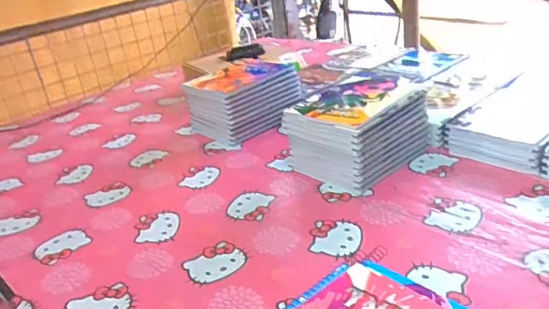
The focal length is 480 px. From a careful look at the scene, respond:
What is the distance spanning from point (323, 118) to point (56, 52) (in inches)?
40.33

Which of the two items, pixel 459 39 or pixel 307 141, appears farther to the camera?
pixel 459 39

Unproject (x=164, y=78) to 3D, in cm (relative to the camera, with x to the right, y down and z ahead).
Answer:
(-36.0, -25.0, 158.8)

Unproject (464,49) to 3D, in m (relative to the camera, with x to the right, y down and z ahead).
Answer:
(0.699, -0.386, 1.785)

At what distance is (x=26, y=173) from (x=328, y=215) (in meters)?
0.691

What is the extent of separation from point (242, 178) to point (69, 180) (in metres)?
0.357

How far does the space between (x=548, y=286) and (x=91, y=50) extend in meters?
1.396

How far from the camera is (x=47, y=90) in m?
1.452

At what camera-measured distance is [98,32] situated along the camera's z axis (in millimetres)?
1540

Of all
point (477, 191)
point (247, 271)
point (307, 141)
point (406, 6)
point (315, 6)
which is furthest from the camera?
point (315, 6)

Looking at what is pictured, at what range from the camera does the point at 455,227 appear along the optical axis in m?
0.652

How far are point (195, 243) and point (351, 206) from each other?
0.237 m

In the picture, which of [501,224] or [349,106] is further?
[349,106]

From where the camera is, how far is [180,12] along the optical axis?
1.712 m

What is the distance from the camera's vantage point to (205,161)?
951 millimetres

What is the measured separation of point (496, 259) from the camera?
58.3cm

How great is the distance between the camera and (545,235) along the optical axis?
0.608 metres

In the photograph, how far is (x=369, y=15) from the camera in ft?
7.815

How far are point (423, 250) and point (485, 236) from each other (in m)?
0.084

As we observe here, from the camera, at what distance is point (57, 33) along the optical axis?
145.1 cm

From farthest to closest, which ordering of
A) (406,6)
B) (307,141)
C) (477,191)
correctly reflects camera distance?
(406,6) > (307,141) > (477,191)

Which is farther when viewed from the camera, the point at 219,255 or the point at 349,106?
the point at 349,106

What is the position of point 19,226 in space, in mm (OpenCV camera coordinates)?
(-426, 121, 811)
